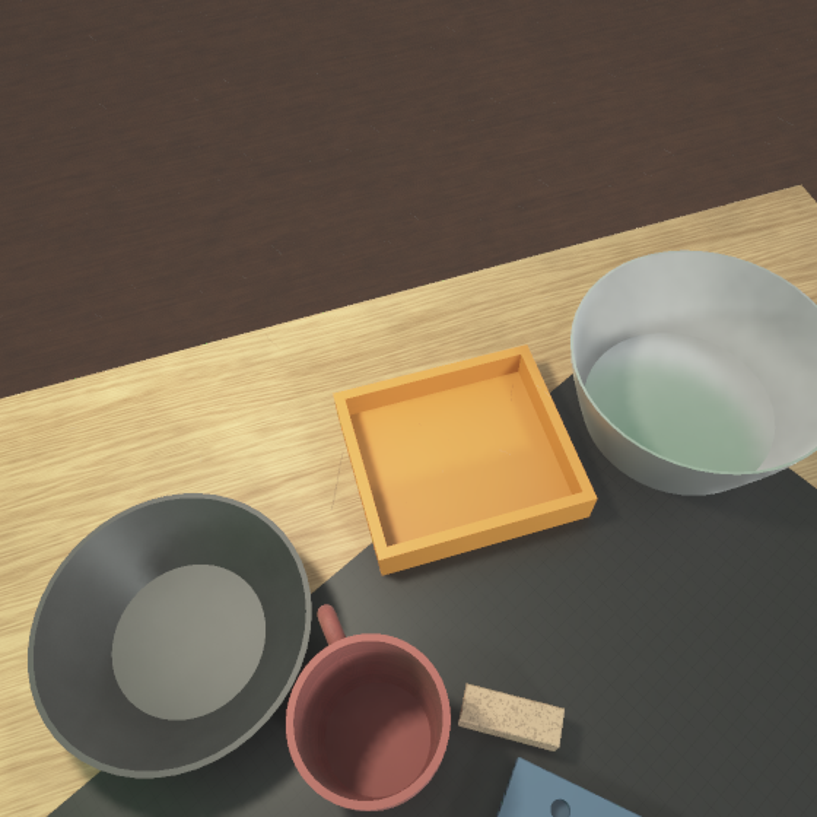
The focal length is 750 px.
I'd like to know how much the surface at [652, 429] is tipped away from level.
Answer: 0 degrees
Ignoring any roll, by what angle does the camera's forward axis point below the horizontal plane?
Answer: 59 degrees
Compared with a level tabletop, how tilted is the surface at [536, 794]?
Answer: 0 degrees
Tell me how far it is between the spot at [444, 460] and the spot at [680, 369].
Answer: 19 centimeters
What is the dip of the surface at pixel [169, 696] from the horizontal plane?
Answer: 0 degrees
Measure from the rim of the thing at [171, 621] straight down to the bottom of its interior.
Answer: 4 centimeters
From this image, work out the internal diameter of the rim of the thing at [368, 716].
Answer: 7 centimeters
